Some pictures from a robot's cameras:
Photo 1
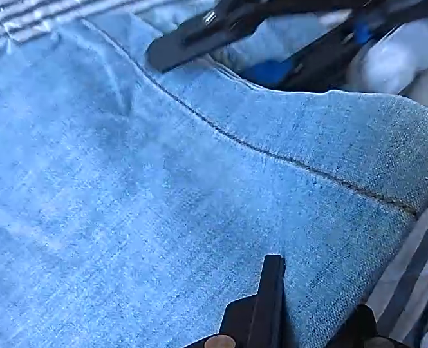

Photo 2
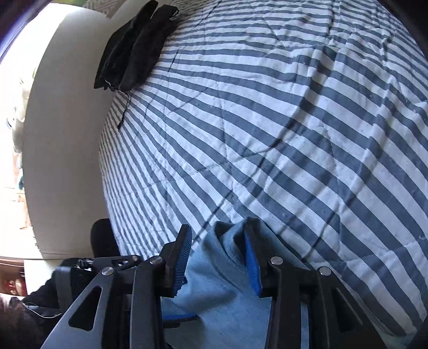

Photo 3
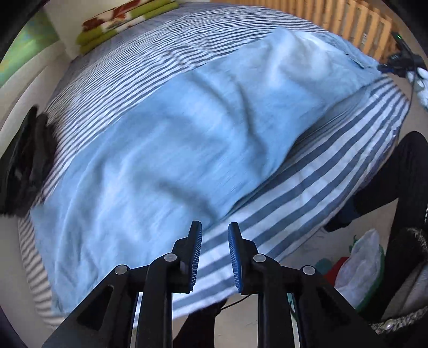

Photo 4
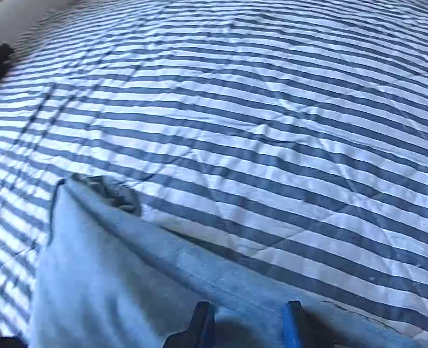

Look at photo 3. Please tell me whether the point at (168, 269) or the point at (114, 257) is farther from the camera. My answer is the point at (114, 257).
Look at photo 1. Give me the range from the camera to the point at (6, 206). I'd say 22.5 cm.
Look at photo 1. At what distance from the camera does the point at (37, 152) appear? 24.5 cm from the camera.
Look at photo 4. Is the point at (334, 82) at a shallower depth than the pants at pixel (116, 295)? No
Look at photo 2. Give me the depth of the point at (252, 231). It's roughly 10.4 cm from the lens.
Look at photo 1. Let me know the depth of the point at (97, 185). It's about 23.2 cm away.
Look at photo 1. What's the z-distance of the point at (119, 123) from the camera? Roughly 25.6 cm from the viewpoint.
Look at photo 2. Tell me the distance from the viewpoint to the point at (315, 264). 9.4 cm.
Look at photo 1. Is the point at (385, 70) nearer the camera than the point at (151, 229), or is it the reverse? The point at (385, 70) sits closer.
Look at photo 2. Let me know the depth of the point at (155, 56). The point at (155, 56) sits about 28.4 cm away.
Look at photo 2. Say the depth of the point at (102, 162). Around 46.2 cm.
